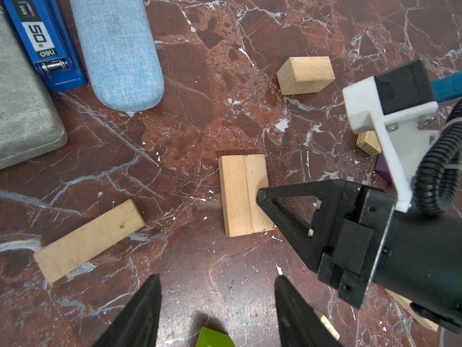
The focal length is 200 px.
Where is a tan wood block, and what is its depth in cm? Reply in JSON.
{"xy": [79, 246], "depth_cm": 15.6}
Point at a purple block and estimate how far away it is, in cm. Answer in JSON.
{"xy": [380, 169], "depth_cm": 27.4}
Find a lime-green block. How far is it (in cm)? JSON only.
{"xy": [214, 341], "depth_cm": 16.6}
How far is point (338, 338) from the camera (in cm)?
20.5
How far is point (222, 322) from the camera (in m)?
0.188
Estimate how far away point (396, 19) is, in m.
0.353
